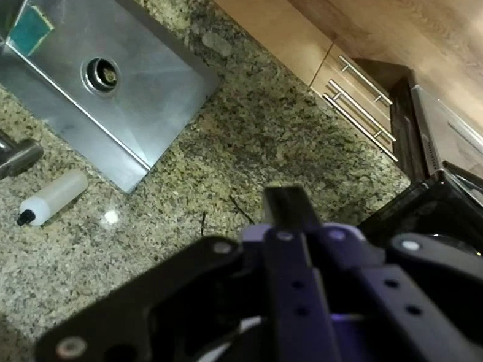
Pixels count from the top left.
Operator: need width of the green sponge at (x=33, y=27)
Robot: about 7.6 cm
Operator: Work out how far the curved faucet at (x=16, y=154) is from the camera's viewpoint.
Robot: about 104.7 cm
